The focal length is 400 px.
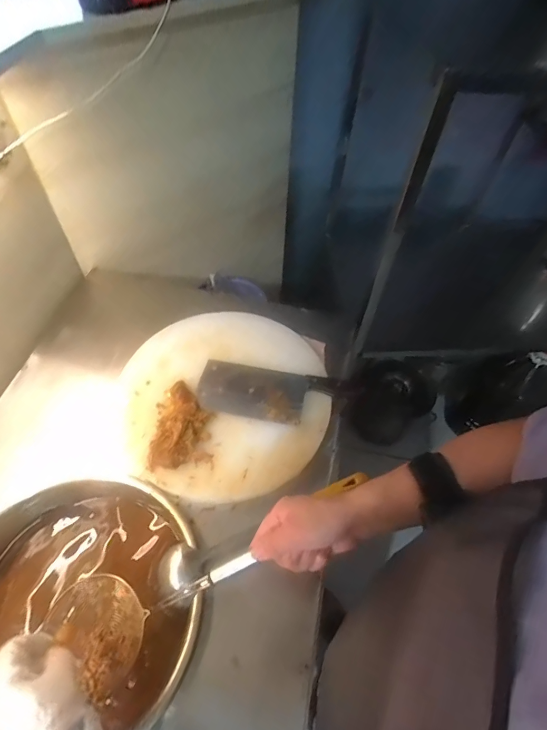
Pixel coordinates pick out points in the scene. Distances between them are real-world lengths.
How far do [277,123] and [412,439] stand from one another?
3.760 feet

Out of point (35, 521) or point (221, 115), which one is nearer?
point (35, 521)

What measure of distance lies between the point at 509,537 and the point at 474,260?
1326 mm

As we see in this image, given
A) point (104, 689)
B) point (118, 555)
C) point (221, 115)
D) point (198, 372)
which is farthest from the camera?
point (221, 115)

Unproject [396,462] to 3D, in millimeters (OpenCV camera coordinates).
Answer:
(482, 383, 1581)

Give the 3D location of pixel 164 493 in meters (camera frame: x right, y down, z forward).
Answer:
(-0.166, 0.197, 0.617)

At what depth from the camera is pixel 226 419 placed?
67.8 cm

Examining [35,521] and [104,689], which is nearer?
[104,689]

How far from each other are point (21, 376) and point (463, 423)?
58.94 inches

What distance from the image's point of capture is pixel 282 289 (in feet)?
5.139

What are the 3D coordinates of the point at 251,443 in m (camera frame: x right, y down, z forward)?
(-0.037, 0.128, 0.659)

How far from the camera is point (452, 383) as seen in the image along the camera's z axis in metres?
1.525

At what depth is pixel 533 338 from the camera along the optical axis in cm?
109.0

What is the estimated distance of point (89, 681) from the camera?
19.12 inches

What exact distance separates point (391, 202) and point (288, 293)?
0.520m

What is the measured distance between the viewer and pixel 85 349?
2.652 ft

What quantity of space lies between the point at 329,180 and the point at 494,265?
0.625 metres

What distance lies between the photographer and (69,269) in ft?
2.757

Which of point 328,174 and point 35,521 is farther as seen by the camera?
point 328,174

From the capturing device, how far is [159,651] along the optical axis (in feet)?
1.766

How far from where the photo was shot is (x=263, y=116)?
108.4 centimetres

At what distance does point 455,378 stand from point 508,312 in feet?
1.163

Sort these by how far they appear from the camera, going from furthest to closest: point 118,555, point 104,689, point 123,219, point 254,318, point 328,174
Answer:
point 123,219
point 328,174
point 254,318
point 118,555
point 104,689
